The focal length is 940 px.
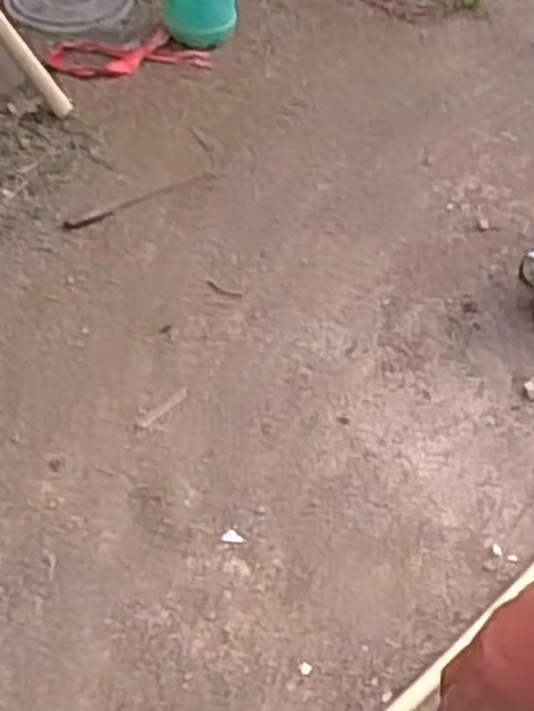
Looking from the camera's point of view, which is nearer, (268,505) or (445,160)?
(268,505)

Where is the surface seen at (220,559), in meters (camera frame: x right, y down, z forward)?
(-0.052, 0.230, 1.050)

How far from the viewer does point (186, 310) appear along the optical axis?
1309 mm

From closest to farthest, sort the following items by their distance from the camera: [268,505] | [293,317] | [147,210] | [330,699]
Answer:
[330,699] → [268,505] → [293,317] → [147,210]

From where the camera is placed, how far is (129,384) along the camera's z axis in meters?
1.213

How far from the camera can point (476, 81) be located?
1.694 metres

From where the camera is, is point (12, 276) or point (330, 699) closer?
point (330, 699)

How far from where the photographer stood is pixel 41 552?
104.6 cm

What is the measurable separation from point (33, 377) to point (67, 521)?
216mm

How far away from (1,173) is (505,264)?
2.499 ft

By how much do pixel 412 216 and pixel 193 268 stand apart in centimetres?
35.6

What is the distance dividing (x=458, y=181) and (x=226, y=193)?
1.236 ft

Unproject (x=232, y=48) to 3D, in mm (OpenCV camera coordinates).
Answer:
(-58, -542, 1719)

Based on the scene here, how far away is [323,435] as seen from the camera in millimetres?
1168

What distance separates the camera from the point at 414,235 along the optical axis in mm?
1421

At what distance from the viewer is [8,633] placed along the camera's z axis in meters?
0.980

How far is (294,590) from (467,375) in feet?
1.265

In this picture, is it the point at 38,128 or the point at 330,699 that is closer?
the point at 330,699

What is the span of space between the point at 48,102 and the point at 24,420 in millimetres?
634

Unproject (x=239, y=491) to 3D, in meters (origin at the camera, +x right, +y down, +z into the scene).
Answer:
(-0.032, 0.162, 1.114)

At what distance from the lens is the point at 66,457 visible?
1.125 meters

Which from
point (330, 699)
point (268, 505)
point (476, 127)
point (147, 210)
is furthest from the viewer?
point (476, 127)

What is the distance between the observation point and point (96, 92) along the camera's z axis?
63.66 inches
